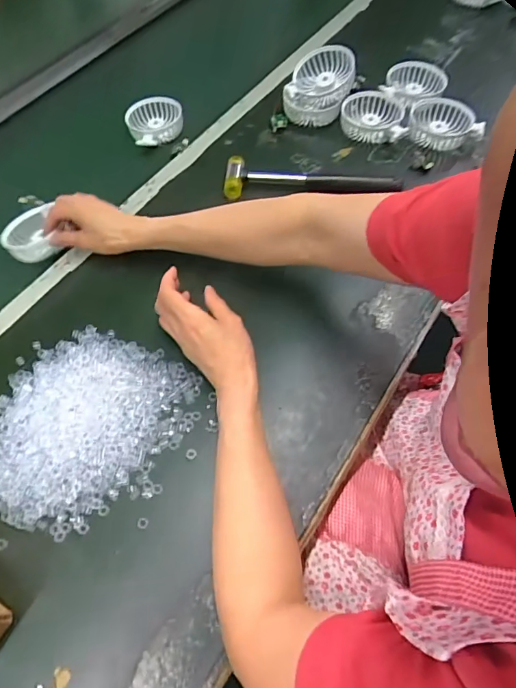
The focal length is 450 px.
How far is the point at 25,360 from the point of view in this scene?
0.492 metres

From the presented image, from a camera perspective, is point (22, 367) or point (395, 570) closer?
point (395, 570)

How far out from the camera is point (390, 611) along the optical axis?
0.228 meters

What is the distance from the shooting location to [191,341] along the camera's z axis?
439 millimetres

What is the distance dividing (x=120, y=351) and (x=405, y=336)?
1.039 ft

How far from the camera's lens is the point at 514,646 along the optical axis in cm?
17.1

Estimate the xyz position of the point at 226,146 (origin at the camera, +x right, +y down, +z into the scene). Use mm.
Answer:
(-47, -294, 664)

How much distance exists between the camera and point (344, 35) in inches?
30.82

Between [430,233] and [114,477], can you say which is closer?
[430,233]

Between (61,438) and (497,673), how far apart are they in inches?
14.88

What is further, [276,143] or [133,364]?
[276,143]

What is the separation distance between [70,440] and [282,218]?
302 mm

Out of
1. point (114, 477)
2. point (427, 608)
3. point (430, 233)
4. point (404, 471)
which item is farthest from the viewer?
point (404, 471)

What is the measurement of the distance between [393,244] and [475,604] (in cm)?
25.2

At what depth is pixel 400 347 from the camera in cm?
49.6

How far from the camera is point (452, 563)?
0.255m

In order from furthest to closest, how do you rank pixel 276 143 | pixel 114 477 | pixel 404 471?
1. pixel 276 143
2. pixel 404 471
3. pixel 114 477

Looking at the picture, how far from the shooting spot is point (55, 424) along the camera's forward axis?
16.85 inches

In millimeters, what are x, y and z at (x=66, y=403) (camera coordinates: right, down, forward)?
(-188, 58, 437)

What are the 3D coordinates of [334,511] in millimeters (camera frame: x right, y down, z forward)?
(77, 168, 445)

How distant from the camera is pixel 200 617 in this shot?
37.1 centimetres

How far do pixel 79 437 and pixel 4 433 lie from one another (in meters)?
0.083

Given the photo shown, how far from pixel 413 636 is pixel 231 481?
0.199 m
